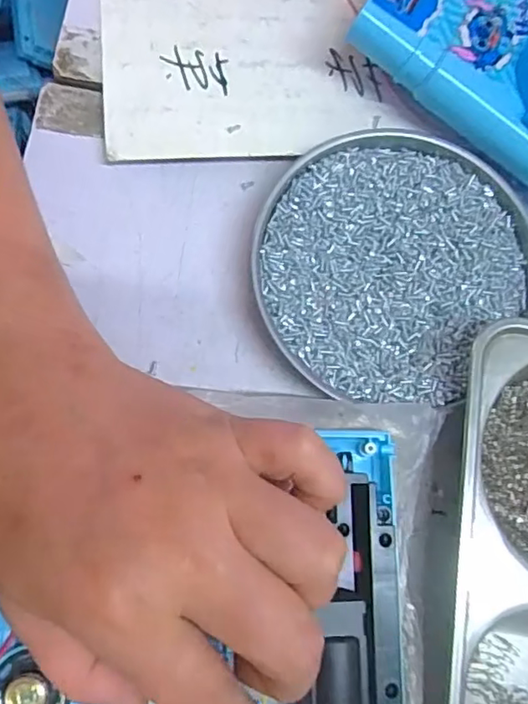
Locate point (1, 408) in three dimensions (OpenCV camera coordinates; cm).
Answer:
(-8.0, 1.7, 17.8)

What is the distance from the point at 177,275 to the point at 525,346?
0.534 ft

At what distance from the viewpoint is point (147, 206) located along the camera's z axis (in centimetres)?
28.7

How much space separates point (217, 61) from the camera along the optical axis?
0.969 ft

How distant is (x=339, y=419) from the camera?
0.236m

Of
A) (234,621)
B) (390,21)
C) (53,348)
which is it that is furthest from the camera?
(390,21)

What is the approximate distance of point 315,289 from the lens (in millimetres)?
275

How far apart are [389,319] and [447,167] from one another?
8.3 cm

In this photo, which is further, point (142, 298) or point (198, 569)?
point (142, 298)

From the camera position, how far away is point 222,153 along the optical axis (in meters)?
0.289

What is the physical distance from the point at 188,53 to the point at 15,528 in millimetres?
243

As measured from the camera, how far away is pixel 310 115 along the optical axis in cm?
29.5

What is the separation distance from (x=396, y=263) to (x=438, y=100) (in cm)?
8.0

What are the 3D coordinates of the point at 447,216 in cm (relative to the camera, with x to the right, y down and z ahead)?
(9.0, -6.6, 28.1)

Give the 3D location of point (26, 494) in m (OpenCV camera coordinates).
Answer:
(-0.069, 0.041, 0.168)

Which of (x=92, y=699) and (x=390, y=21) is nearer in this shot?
(x=92, y=699)

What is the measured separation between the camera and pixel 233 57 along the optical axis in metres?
0.297

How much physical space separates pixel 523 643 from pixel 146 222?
259 millimetres

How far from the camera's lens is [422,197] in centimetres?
28.3

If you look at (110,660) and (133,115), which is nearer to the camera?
(110,660)

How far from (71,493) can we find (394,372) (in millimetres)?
156

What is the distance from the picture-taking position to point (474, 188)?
0.283 m

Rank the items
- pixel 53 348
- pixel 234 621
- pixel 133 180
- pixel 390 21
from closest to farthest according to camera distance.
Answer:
pixel 234 621 < pixel 53 348 < pixel 390 21 < pixel 133 180
